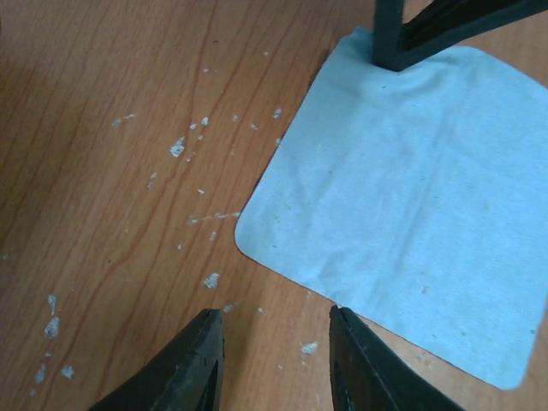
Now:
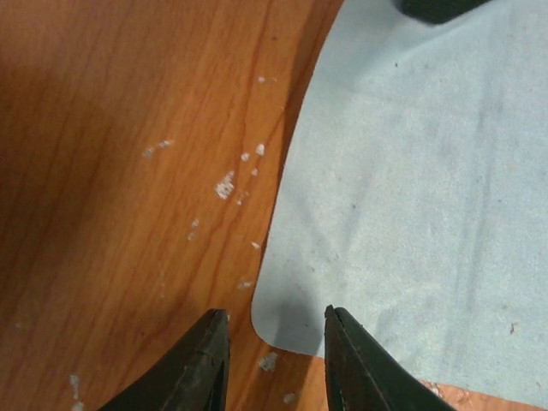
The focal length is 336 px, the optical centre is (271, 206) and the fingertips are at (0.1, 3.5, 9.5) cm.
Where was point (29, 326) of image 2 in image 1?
[15, 257]
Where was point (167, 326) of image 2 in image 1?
[130, 254]
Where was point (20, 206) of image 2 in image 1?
[9, 164]
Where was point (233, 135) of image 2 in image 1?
[183, 111]
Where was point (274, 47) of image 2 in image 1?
[215, 47]
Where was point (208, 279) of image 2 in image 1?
[163, 217]
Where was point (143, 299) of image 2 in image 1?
[110, 233]
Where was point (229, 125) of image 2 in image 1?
[180, 103]
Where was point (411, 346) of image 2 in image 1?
[348, 283]
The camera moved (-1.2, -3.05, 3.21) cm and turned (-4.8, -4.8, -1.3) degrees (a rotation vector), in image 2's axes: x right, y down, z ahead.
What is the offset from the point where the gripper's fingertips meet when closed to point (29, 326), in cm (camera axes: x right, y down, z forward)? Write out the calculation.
Match in image 1: (15, 257)
Lens distortion: small
Corrected for the turn = (15, 257) rotated by (4.8, 4.8, 1.3) degrees = (58, 221)
Shift in y = 221 - 326 = -105 px
Pixels from centre = 221 - 206 = 15 px
Depth = (focal length × move down - pixels from centre × move ahead) / shift = (336 × (-3.05) - 15 × 3.21) / (-105) = (-1024.8 - 48.15) / (-105) = -1072.95 / (-105) = 10.2 cm
Right of the camera = (x - centre x) × depth / focal length = (29 - 271) × 10.2 / 336 = -7.3 cm
Down from the camera = (y - centre y) × depth / focal length = (326 - 206) × 10.2 / 336 = 3.6 cm
From the fingertips = (right, down, depth) - fingertips = (-7.3, 3.6, 10.2) - (0.1, 3.5, 9.5) = (-7.4, 0.1, 0.7) cm
Between the fingers? no
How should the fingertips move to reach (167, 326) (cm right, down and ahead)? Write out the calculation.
Match in image 1: (130, 254)
Lens distortion: small
Corrected for the turn = (130, 254) rotated by (4.8, 4.8, 1.3) degrees = (162, 222)
Shift in y = 222 - 326 = -104 px
Pixels from centre = 222 - 206 = 16 px
Depth = (focal length × move down - pixels from centre × move ahead) / shift = (336 × (-3.05) - 16 × 3.21) / (-104) = (-1024.8 - 51.36) / (-104) = -1076.16 / (-104) = 10.3 cm
Right of the camera = (x - centre x) × depth / focal length = (167 - 271) × 10.3 / 336 = -3.2 cm
Down from the camera = (y - centre y) × depth / focal length = (326 - 206) × 10.3 / 336 = 3.7 cm
From the fingertips = (right, down, depth) - fingertips = (-3.2, 3.7, 10.3) - (0.1, 3.5, 9.5) = (-3.3, 0.2, 0.8) cm
Between the fingers? maybe
